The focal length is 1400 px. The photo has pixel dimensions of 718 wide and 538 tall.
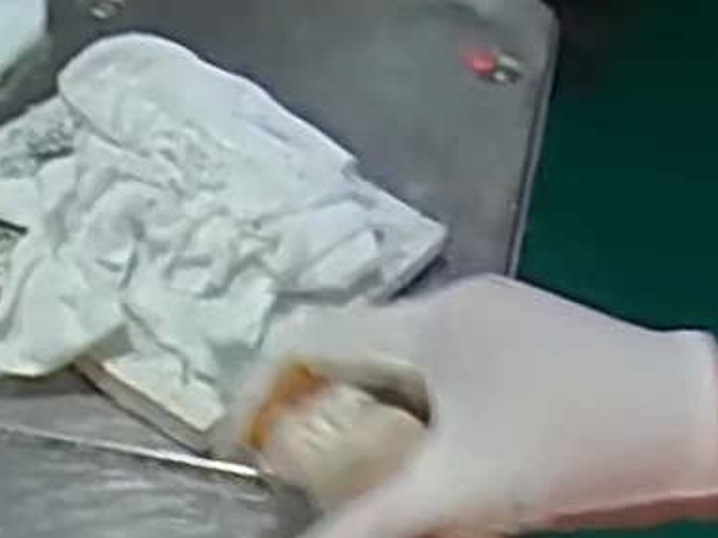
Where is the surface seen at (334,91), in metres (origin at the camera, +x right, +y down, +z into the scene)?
(-0.010, -0.074, 0.596)

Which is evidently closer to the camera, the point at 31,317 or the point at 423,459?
the point at 423,459

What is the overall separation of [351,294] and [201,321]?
0.053 m

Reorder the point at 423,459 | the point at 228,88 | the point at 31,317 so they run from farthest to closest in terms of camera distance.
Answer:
the point at 228,88, the point at 31,317, the point at 423,459

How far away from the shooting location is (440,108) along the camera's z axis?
1.944ft

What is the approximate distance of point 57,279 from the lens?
479 millimetres

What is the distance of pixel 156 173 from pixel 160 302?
0.198 ft

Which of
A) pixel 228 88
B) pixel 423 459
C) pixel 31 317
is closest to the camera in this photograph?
pixel 423 459

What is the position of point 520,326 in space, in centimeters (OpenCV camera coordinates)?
(4.3, 1.5, 37.1)

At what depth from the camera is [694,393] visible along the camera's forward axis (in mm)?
365

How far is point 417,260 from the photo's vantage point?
507mm

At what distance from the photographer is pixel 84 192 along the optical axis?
49.6 centimetres

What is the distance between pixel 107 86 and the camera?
541 millimetres

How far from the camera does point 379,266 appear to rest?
497mm

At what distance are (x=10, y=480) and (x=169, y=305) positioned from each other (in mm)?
78

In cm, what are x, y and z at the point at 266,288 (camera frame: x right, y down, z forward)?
(-3.2, 0.7, 48.6)

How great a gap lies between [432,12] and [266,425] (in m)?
0.310

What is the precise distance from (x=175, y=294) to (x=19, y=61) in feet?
0.537

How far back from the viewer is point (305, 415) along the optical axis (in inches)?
14.85

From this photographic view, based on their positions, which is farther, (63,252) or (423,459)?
(63,252)

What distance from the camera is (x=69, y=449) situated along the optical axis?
0.467 m

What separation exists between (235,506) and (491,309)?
126 mm
